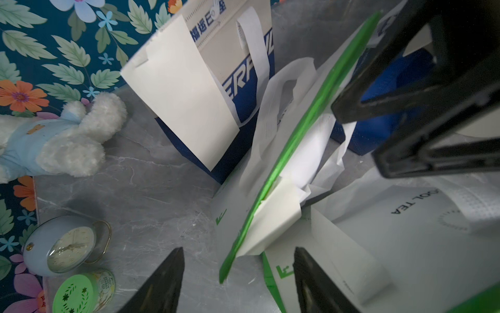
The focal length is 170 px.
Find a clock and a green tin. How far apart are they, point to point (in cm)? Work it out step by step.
Clock: at (62, 244), depth ≈ 29.1 cm
Green tin: at (83, 292), depth ≈ 28.6 cm
Difference in the image plane ≈ 8.3 cm
Depth difference = 29.1 - 28.6 = 0.5 cm
Distance = √(difference in the image plane² + depth difference²) = √(8.3² + 0.5²) = 8.3 cm
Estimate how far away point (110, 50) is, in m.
0.427
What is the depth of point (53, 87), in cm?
41.9
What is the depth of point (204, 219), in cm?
35.2
